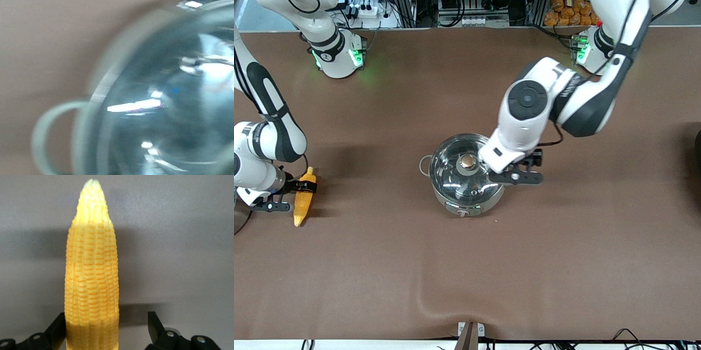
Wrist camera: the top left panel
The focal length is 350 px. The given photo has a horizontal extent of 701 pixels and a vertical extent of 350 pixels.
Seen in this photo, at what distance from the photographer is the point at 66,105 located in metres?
0.263

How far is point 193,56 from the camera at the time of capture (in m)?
0.272

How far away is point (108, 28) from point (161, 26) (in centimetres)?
12.3

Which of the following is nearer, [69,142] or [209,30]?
[209,30]

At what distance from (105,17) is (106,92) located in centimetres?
13.5

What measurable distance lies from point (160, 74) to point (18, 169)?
0.220 metres

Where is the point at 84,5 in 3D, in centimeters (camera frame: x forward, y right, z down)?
(35.8, -3.4, -8.6)

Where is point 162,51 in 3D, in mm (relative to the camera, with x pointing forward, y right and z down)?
(261, 34, -27)

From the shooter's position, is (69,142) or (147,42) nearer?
(147,42)

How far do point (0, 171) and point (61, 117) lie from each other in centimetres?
9.9

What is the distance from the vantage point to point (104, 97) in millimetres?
250

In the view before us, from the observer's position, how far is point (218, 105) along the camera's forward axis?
291mm

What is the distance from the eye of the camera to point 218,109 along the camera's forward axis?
0.292 meters

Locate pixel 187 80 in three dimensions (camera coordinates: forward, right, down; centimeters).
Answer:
(28.2, 5.7, -0.6)

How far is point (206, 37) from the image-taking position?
26.5 centimetres

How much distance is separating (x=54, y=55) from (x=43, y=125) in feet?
0.419

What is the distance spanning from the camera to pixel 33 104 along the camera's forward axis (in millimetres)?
381

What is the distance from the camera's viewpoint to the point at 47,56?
1.211 ft

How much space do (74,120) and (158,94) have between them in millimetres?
137

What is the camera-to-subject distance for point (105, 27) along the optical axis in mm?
364
